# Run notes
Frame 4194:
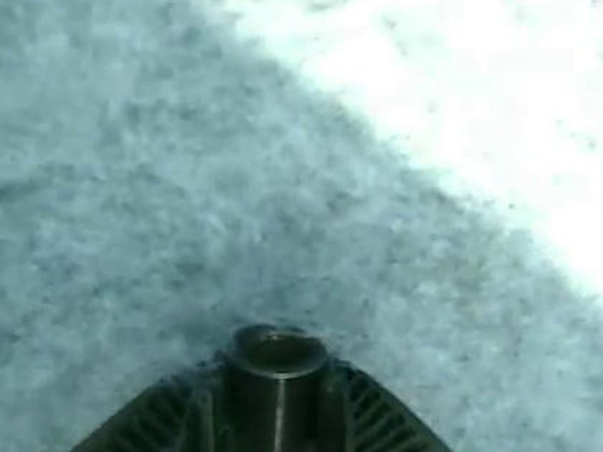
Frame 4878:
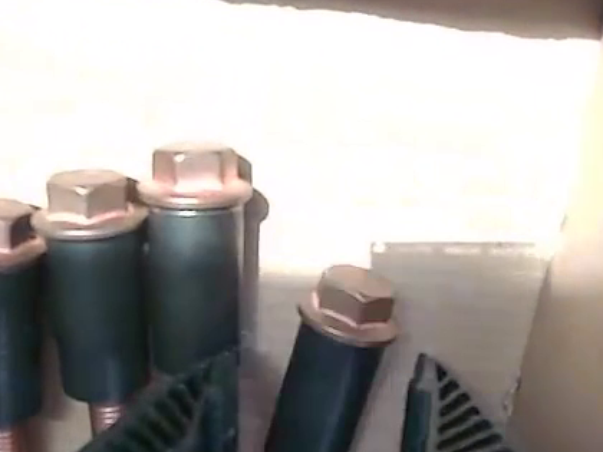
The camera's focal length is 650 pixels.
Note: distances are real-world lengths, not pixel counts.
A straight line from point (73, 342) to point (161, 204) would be 3.2 centimetres long.
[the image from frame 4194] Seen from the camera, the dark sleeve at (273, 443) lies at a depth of 11.0 centimetres.
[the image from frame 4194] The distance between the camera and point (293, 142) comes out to 10.6 centimetres.
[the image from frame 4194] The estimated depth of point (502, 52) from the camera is 10.1 centimetres.
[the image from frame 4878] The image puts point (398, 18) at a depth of 12.4 centimetres.
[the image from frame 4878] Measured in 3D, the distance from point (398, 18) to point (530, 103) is 3.1 centimetres.
